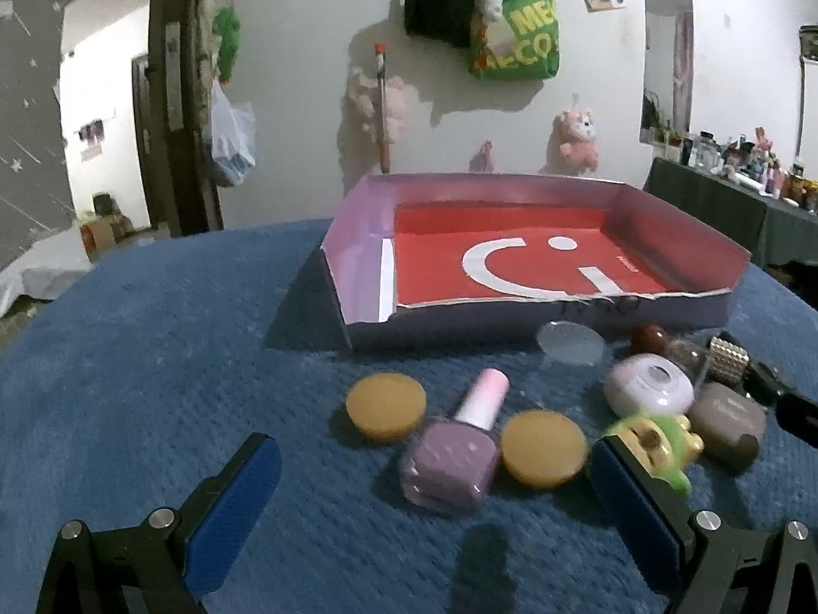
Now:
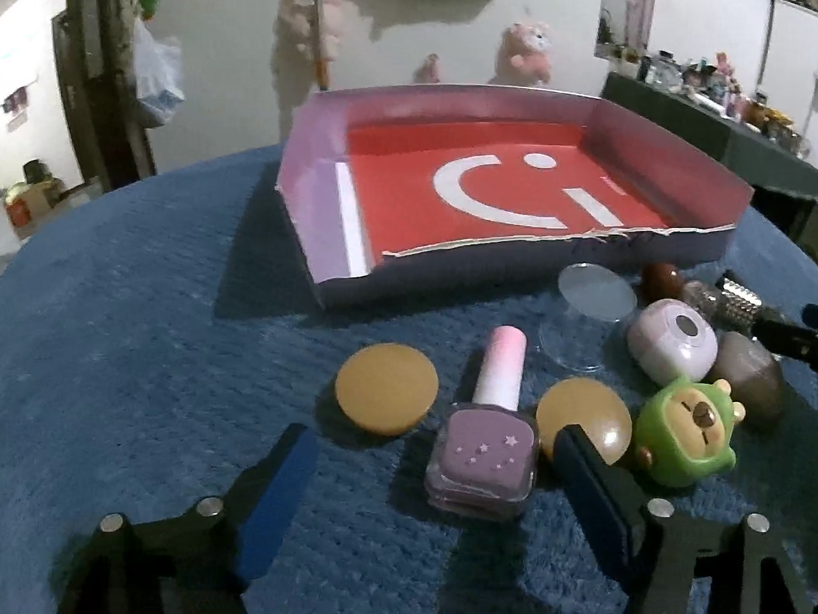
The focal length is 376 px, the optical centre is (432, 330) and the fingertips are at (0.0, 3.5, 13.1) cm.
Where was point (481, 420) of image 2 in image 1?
[451, 430]
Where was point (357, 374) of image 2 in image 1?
[363, 394]
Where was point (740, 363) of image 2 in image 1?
[713, 408]
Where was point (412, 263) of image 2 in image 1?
[420, 314]
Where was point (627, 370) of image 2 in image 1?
[600, 413]
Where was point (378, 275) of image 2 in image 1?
[394, 323]
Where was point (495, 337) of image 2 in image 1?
[480, 376]
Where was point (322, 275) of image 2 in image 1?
[351, 321]
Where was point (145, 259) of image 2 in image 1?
[210, 296]
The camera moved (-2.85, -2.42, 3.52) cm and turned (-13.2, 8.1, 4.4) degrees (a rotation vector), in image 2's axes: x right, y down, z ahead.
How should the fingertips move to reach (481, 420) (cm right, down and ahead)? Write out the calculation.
Match in image 1: (451, 430)
Lens distortion: small
With the camera's turn undone = (451, 430) rotated by (13.2, -8.1, -4.4) degrees = (402, 341)
Disparity in x = 402 − 481 = -79 px
Pixels from centre = 402 − 432 = -30 px
Depth = (focal length × move right − pixels from centre × move ahead) ÷ disparity = (376 × (-2.85) − (-30) × 3.52) ÷ (-79) = (-1071.6 − (-105.6)) ÷ (-79) = -966 ÷ (-79) = 12.2 cm
Right of the camera = (x − centre x) × depth ÷ focal length = (481 − 432) × 12.2 ÷ 376 = 1.6 cm
Down from the camera = (y − centre y) × depth ÷ focal length = (420 − 330) × 12.2 ÷ 376 = 2.9 cm
Offset = (right, down, depth) − fingertips = (1.6, 2.9, 12.2) − (0.0, 3.5, 13.1) = (1.6, -0.6, -0.9) cm
Would closing now pinch that exact spot? yes
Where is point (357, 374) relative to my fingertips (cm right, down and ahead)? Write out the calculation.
Match in image 1: (363, 394)
Lens distortion: small
With the camera's turn undone = (363, 394) rotated by (13.2, -8.1, -4.4) degrees = (309, 315)
Disparity in y = 315 − 374 = -59 px
Pixels from centre = 315 − 330 = -15 px
Depth = (focal length × move down − pixels from centre × move ahead) ÷ disparity = (376 × (-2.42) − (-15) × 3.52) ÷ (-59) = (-909.92 − (-52.8)) ÷ (-59) = -857.12 ÷ (-59) = 14.5 cm
Right of the camera = (x − centre x) × depth ÷ focal length = (357 − 432) × 14.5 ÷ 376 = -2.9 cm
Down from the camera = (y − centre y) × depth ÷ focal length = (374 − 330) × 14.5 ÷ 376 = 1.7 cm
Offset = (right, down, depth) − fingertips = (-2.9, 1.7, 14.5) − (0.0, 3.5, 13.1) = (-2.9, -1.8, 1.4) cm
Would closing now pinch that exact spot? no
